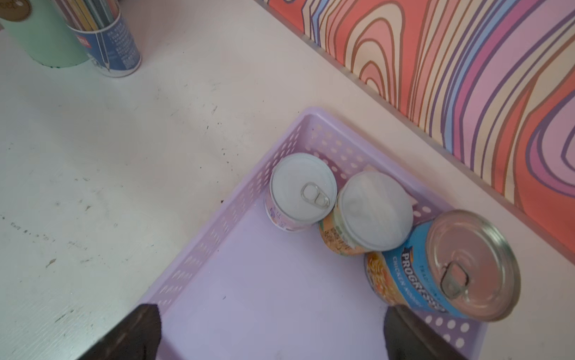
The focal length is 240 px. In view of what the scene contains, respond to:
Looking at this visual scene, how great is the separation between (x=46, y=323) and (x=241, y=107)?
32.1cm

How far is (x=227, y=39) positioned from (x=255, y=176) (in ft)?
0.909

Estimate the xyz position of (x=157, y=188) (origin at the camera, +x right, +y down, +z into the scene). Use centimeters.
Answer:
(-16.5, 1.0, 29.2)

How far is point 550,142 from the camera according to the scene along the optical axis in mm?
324

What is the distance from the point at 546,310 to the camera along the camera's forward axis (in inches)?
13.41

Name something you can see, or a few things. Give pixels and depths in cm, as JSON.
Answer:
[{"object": "yellow can", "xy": [374, 211], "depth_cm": 24.2}, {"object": "taller blue can", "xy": [463, 265], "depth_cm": 21.3}, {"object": "pastel can", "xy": [302, 192], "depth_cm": 25.8}]

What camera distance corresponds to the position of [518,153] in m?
0.353

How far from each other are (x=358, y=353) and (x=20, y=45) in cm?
58.7

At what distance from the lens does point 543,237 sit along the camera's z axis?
39.1 centimetres

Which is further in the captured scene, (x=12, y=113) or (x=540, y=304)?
(x=540, y=304)

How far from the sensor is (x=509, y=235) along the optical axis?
1.223 feet

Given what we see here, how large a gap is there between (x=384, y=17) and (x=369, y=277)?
34.1 cm

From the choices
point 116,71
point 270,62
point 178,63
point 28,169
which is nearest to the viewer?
point 28,169

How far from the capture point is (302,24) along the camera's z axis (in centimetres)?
44.1

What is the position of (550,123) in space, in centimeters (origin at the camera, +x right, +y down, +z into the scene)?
(33.0, -6.6, 31.3)

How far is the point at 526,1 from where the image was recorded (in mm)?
264

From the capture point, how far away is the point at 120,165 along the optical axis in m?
0.294

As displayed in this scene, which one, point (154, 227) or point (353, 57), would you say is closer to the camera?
point (154, 227)
